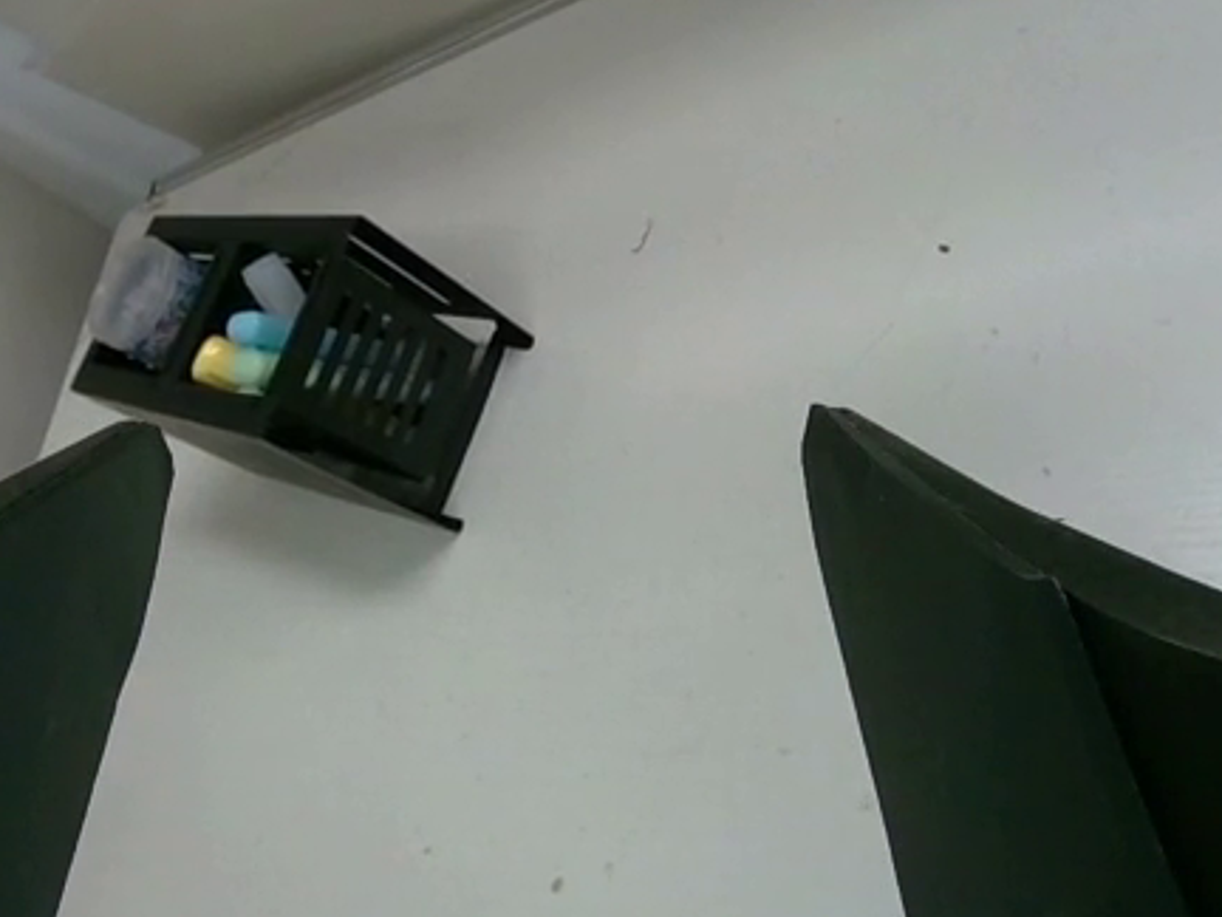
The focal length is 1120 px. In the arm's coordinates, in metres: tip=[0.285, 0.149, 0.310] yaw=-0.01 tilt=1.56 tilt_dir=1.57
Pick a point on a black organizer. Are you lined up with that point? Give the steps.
Black organizer: pixel (363, 414)
Spot straight below the gripper: (1113, 844)
Error right in the image ≈ -0.241 m
Error up in the image ≈ 0.204 m
Image right, in the arm's axes = (cos(yaw), sin(yaw)) = (cos(-0.01), sin(-0.01)) = (1.000, -0.010)
Image up, in the arm's axes = (-sin(yaw), cos(yaw)) = (0.010, 1.000)
Move = error right × image right + error up × image up = -0.241 × (1.000, -0.010) + 0.204 × (0.010, 1.000) = (-0.239, 0.206) m
Target = tip + move = (0.285, 0.149) + (-0.239, 0.206) = (0.046, 0.355) m
Distance to move = √((-0.239)² + 0.206²) = 0.316 m
Lined up (within 0.02 m)? 0.316 ≥ 0.02, so no
